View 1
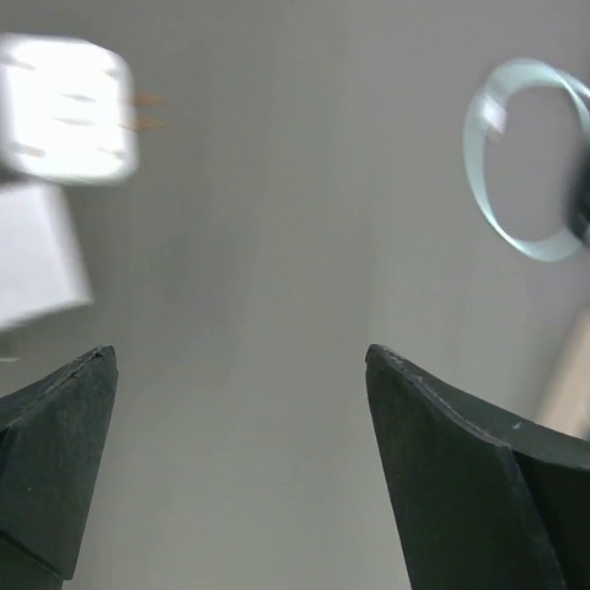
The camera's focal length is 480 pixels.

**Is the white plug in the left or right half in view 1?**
left

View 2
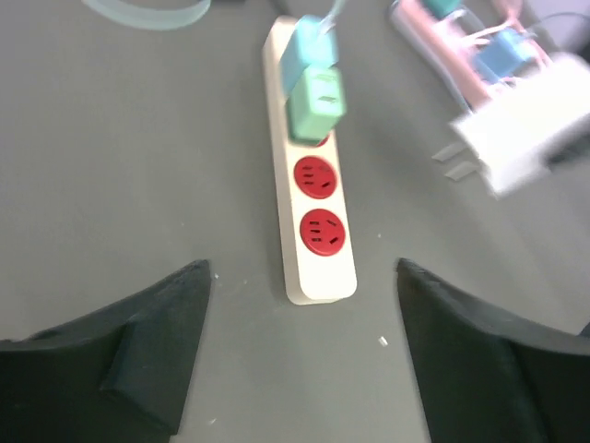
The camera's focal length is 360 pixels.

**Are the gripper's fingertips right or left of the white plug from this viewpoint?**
left

